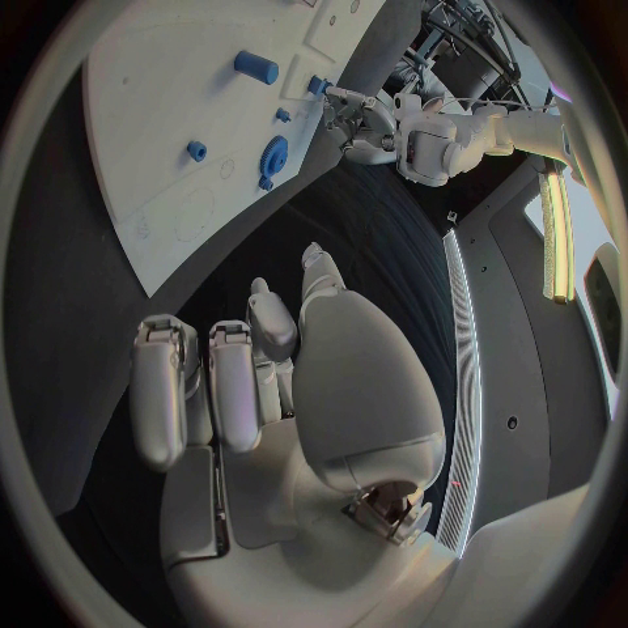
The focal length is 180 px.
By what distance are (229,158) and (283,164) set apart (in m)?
0.118

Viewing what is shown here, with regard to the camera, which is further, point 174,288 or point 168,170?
point 174,288

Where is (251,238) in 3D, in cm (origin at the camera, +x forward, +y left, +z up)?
(40.8, 14.1, 14.7)

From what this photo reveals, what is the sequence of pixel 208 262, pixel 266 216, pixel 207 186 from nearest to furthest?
pixel 207 186 < pixel 208 262 < pixel 266 216

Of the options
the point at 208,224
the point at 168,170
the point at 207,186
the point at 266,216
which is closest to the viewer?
the point at 168,170

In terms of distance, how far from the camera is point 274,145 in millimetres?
222

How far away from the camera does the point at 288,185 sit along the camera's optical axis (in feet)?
1.353

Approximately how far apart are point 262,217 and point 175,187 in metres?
0.291

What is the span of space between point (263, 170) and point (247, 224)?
12.8 centimetres

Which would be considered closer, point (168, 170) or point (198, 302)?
point (168, 170)

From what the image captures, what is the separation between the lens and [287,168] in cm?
32.7

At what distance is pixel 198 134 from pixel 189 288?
0.737ft

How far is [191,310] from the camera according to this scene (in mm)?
301

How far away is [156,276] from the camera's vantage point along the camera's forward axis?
175 millimetres

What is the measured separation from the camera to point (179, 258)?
0.205 m

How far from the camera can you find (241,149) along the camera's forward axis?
0.179m

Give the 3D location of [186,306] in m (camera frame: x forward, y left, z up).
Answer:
(0.294, 0.238, 0.010)

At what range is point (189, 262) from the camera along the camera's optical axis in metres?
0.235

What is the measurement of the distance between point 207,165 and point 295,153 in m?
0.230

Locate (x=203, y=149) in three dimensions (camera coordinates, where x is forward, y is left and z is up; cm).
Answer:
(11.1, 9.1, 11.3)

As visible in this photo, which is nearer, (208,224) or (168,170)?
(168,170)

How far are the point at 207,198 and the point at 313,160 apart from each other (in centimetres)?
37.6

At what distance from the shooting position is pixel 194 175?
0.142 metres
